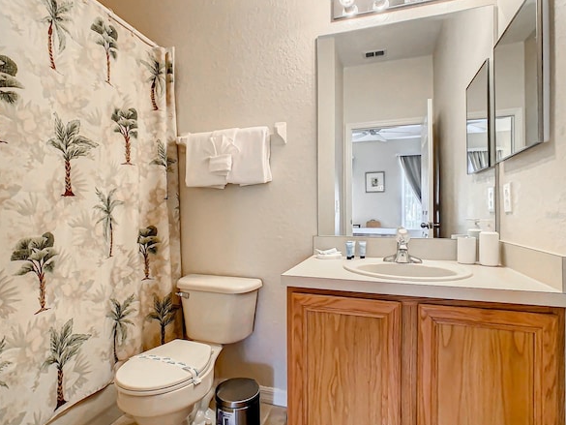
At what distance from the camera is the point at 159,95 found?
1.85 m

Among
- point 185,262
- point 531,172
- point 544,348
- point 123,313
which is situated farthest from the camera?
point 185,262

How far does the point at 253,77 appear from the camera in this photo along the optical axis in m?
1.83

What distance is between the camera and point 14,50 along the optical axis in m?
1.13

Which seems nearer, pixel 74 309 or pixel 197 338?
pixel 74 309

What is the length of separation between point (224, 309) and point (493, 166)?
1463 millimetres

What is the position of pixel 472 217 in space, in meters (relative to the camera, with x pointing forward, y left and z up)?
(1.54, -0.90, -0.02)

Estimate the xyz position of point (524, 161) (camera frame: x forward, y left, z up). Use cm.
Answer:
(120, -89, 19)

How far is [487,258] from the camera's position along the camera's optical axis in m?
1.38

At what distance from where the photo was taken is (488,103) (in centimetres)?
145

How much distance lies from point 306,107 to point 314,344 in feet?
3.93

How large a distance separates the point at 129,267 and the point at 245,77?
124 centimetres

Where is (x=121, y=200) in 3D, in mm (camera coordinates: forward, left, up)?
(1589, 828, 59)

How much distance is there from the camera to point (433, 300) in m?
1.08

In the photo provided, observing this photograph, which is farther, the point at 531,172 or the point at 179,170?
the point at 179,170

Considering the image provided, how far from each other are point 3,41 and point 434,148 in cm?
185

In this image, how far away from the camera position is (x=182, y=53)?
196 centimetres

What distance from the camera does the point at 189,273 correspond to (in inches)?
77.3

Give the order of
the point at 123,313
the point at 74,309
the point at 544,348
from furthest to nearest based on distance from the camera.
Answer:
the point at 123,313 → the point at 74,309 → the point at 544,348

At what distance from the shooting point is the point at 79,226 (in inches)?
54.4

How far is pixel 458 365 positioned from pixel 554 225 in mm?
531

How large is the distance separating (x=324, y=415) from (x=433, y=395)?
40cm

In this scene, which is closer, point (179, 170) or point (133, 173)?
point (133, 173)
